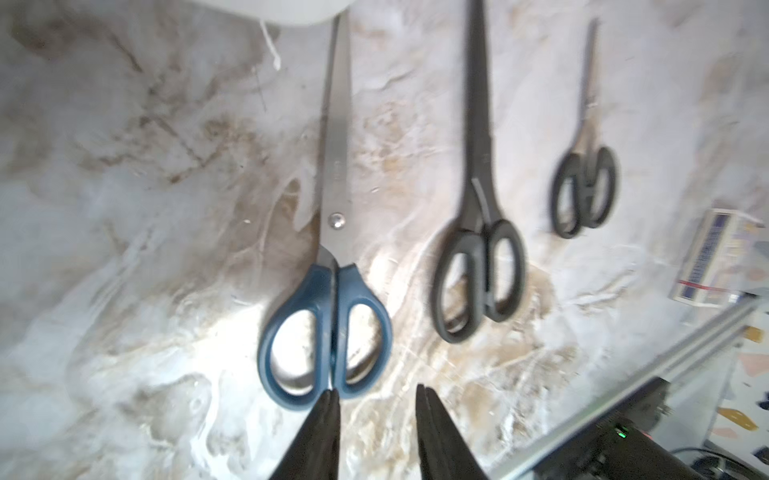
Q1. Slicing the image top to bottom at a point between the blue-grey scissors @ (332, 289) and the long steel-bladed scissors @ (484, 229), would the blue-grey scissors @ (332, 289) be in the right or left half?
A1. Left.

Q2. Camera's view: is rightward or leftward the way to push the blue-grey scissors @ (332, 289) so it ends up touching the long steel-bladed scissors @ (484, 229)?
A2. Rightward.

